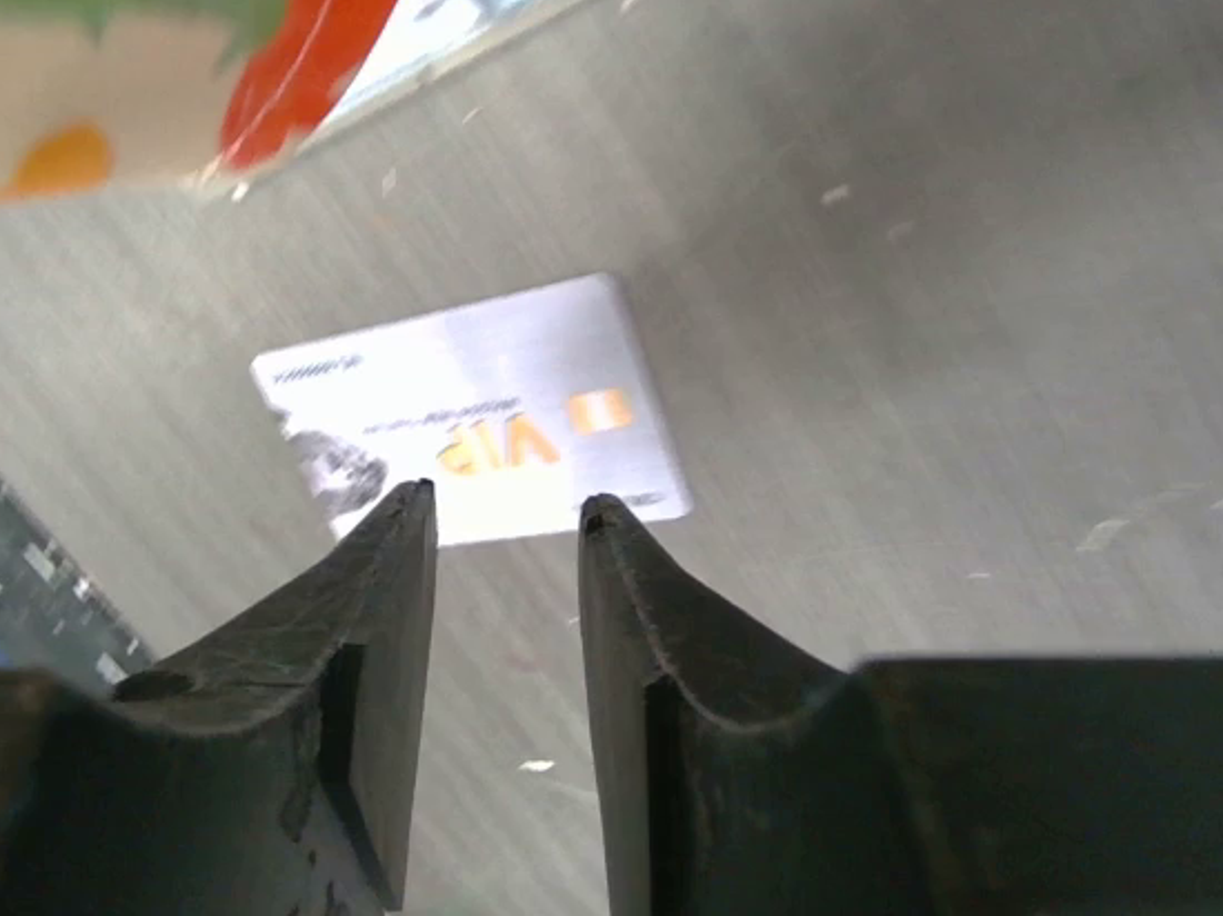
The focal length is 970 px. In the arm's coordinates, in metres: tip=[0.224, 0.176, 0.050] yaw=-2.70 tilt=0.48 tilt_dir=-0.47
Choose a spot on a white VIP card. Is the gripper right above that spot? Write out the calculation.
White VIP card: pixel (490, 399)
Where the gripper would land: (576, 382)
Offset right in the picture ≈ -0.018 m
Offset up in the picture ≈ -0.007 m
Picture right, in the arm's axes = (cos(yaw), sin(yaw)) = (cos(-2.70), sin(-2.70)) = (-0.904, -0.427)
Picture up, in the arm's axes = (-sin(yaw), cos(yaw)) = (0.427, -0.904)
Move = offset right × picture right + offset up × picture up = -0.018 × (-0.904, -0.427) + (-0.007) × (0.427, -0.904) = (0.013, 0.014) m
Goal = tip + move = (0.224, 0.176) + (0.013, 0.014) = (0.237, 0.190) m
Length of the move = √(0.013² + 0.014²) = 0.019 m
Lined up (within 0.02 m)? 0.019 < 0.02, so yes
